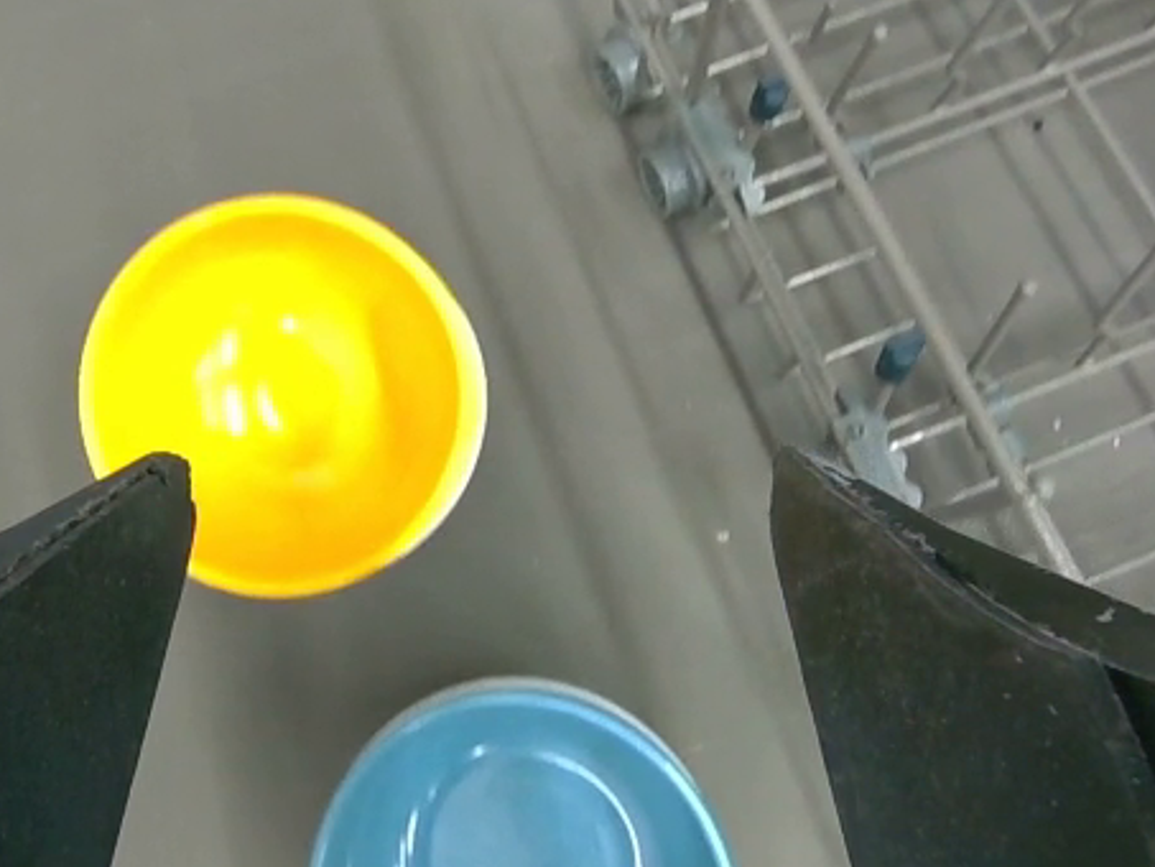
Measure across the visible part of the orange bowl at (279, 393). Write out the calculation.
Real size ≈ 11.4 cm
Edges: (144, 246), (425, 542)
Size in pixels = √((425 − 144)² + (542 − 246)²) = 408 px
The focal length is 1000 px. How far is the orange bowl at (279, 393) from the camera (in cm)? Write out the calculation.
Distance = focal length × real size ÷ size in pixels = 1000 × 11.4 ÷ 408 = 27.9 cm
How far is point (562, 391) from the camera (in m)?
0.375
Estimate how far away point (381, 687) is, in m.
0.352
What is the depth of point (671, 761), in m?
0.267
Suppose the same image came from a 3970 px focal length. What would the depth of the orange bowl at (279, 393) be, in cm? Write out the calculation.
Distance = focal length × real size ÷ size in pixels = 3970 × 11.4 ÷ 408 = 110.9 cm
